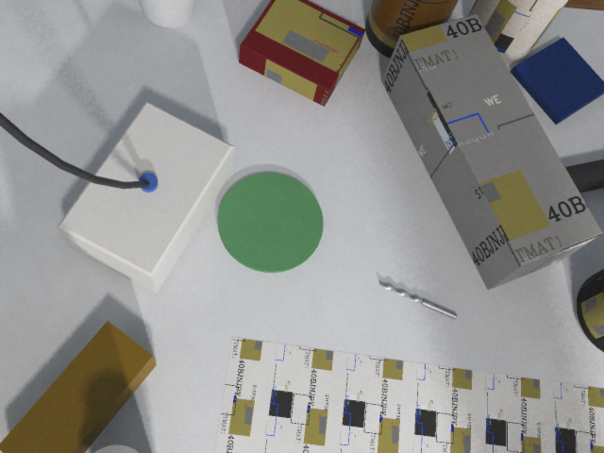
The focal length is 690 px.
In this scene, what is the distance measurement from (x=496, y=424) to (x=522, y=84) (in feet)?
1.014

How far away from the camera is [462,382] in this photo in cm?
53.2

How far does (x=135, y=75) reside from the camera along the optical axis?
0.593m

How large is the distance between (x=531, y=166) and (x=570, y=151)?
11.4 centimetres

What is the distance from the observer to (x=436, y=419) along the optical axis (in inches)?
20.44

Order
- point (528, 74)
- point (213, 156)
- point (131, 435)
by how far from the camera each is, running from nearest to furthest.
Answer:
point (131, 435)
point (213, 156)
point (528, 74)

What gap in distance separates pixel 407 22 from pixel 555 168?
17.4 centimetres

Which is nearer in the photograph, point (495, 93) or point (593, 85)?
point (495, 93)

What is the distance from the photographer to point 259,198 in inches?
22.12

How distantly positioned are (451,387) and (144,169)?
0.285 metres

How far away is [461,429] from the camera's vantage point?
1.702 feet

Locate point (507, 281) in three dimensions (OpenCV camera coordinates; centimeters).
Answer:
(16.7, 4.5, 56.0)

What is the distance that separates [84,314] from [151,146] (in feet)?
0.443

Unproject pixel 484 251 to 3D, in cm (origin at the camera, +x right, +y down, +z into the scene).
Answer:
(14.4, 2.0, 54.6)

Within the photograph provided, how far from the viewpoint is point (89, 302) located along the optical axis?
51.8cm

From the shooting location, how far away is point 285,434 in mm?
502

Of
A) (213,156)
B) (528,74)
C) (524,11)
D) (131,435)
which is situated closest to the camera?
(131,435)

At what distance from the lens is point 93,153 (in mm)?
562

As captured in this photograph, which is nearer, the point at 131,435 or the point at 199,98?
the point at 131,435

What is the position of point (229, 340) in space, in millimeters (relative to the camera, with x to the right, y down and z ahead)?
(-55, 86, 521)

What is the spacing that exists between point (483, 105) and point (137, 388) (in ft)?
1.119

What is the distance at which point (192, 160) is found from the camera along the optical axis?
0.519 m
